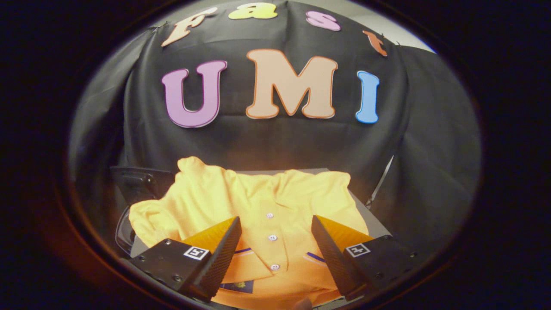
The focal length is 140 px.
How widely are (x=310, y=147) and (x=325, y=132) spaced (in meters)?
0.095

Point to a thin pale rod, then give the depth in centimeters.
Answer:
(381, 181), 74.5 centimeters

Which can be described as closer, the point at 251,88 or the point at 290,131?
the point at 251,88

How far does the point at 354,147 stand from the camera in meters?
0.583

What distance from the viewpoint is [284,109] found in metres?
0.466

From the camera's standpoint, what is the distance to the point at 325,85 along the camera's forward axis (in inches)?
16.72

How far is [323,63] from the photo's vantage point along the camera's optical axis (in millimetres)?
375

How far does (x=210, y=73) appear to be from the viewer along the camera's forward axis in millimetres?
362

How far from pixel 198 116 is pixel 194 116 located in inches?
0.71

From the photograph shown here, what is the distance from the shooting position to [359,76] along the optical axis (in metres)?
0.405

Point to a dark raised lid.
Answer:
[137,183]

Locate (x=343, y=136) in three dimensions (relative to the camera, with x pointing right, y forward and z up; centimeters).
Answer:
(27.5, 55.0, 11.9)

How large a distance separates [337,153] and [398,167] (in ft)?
1.594

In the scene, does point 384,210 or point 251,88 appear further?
point 384,210

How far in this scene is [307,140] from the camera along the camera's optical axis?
21.33 inches

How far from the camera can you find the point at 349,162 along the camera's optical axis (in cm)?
62.4

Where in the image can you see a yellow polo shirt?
(258, 202)

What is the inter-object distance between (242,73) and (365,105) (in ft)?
1.671

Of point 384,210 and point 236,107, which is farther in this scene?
point 384,210

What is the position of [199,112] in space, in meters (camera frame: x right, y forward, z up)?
(-0.296, 0.442, 0.209)
